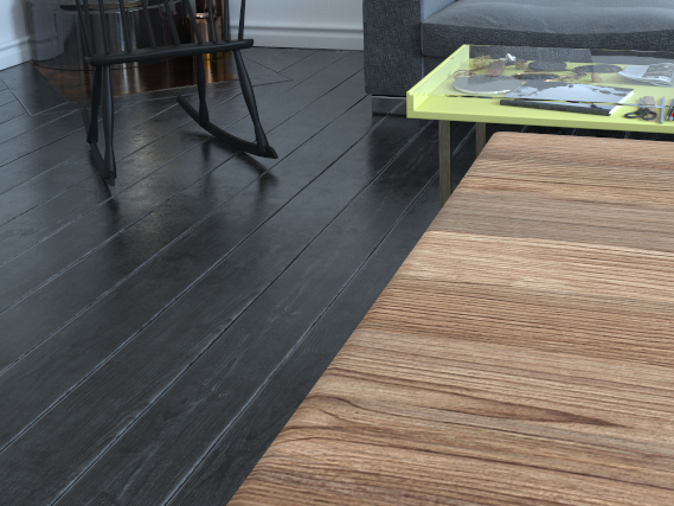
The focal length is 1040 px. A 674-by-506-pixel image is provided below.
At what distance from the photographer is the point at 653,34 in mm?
3359

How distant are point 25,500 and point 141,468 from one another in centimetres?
19

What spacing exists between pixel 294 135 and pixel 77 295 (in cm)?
135

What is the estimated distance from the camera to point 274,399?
6.51 feet

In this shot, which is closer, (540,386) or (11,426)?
(540,386)

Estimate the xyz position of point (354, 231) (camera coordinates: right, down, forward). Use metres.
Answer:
(0.05, -0.06, 2.75)

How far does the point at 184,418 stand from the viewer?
1.94 metres

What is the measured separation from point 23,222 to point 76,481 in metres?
1.30

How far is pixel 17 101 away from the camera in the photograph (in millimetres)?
4228

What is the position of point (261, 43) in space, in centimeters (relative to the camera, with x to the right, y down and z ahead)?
(-38, -104, 512)

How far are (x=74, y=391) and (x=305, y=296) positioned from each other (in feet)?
1.88

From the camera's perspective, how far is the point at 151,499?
5.65ft

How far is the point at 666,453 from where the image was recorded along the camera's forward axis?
1.69ft

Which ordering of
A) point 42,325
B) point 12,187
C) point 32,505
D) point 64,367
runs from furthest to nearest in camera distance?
point 12,187
point 42,325
point 64,367
point 32,505

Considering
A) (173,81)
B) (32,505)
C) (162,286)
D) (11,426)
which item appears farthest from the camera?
(173,81)

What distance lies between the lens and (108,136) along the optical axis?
3.10 m

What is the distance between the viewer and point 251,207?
9.67 feet

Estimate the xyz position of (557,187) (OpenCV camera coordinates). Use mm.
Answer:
(183, -54, 862)

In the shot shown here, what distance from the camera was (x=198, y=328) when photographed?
2.26 meters

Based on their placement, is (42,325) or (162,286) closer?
(42,325)

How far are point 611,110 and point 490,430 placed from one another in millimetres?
2007

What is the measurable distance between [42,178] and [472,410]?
2906mm

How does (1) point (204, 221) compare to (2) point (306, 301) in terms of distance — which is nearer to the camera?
(2) point (306, 301)
